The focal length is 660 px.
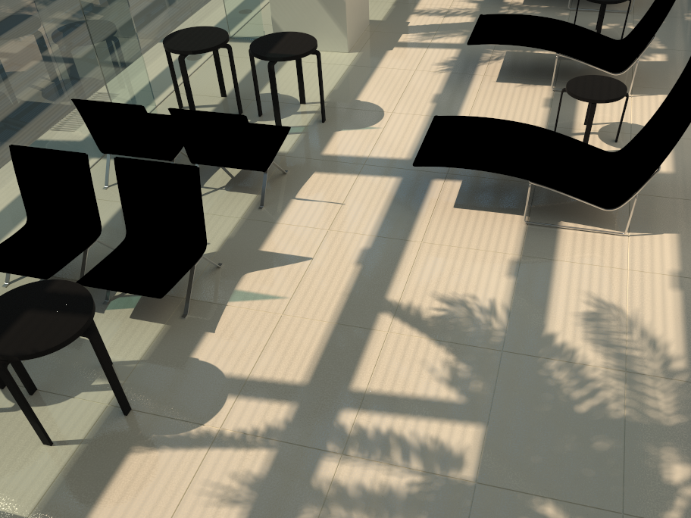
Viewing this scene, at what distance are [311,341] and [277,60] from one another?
10.8 ft

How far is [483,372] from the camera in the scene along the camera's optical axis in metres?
4.40

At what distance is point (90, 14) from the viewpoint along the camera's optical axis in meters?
6.67

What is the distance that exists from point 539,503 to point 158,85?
6397 millimetres

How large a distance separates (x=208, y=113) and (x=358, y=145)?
1805 millimetres

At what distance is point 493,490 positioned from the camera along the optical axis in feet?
11.9

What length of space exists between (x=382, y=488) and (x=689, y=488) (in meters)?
1.76

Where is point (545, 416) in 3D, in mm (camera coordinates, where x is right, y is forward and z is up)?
(1265, 4061, -988)

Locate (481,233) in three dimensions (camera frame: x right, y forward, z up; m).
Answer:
(1.15, 5.69, 0.21)

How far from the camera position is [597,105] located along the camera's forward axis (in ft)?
24.5

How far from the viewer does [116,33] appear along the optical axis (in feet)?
22.0

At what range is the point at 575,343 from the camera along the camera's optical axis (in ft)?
15.0

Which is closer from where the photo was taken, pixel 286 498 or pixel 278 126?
pixel 286 498

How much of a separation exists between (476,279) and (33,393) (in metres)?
3.32

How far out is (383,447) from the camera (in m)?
3.93

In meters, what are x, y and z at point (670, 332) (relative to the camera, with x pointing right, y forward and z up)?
(2.29, 4.62, -0.51)

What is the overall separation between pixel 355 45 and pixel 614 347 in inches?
234

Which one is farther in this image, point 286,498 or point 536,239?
point 536,239

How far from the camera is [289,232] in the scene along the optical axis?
5851mm

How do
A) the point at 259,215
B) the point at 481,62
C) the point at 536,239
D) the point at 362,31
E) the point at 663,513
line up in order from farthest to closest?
the point at 362,31
the point at 481,62
the point at 259,215
the point at 536,239
the point at 663,513

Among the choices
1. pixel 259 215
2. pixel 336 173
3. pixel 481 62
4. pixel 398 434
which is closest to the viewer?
pixel 398 434

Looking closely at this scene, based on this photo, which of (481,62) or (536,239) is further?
(481,62)

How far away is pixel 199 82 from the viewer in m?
8.46
